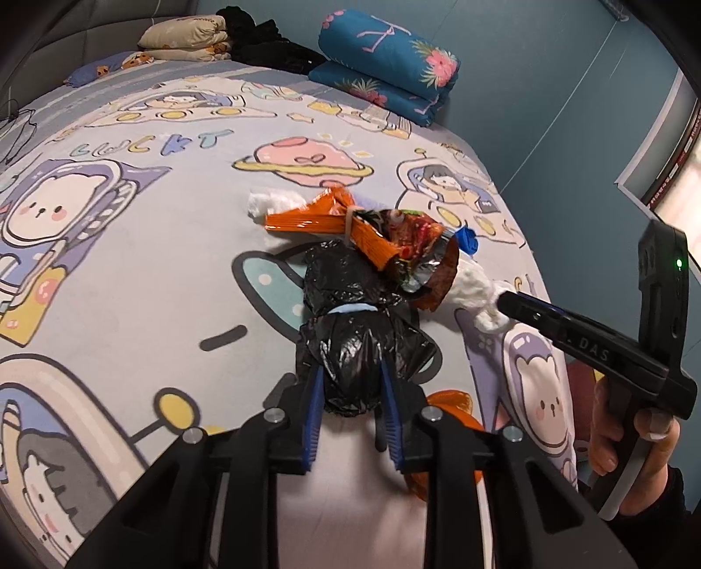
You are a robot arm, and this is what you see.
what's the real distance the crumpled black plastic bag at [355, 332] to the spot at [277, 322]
68 mm
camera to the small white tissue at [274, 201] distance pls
206 mm
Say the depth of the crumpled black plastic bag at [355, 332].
125 mm
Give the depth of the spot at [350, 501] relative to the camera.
110 mm
